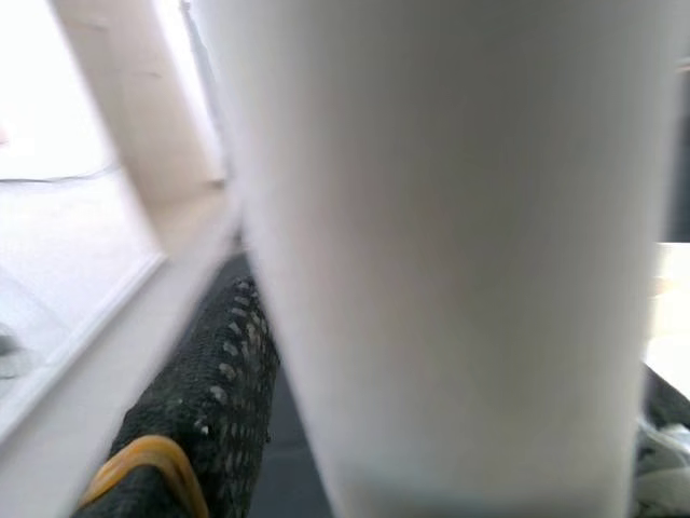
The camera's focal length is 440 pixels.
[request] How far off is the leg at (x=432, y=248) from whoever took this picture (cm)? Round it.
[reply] About 4 centimetres.
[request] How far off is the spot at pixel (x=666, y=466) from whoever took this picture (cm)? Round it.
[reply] About 6 centimetres.
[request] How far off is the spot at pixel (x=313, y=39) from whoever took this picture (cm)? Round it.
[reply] About 4 centimetres.
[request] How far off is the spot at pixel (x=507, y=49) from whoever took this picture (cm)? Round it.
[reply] About 3 centimetres.
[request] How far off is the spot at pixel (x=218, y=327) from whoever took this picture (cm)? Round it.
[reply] About 6 centimetres.
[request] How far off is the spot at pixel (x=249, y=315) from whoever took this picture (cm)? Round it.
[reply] About 7 centimetres.
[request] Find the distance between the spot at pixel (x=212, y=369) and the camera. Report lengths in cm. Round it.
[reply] About 6 centimetres.
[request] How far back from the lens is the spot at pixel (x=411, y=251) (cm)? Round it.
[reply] About 4 centimetres.
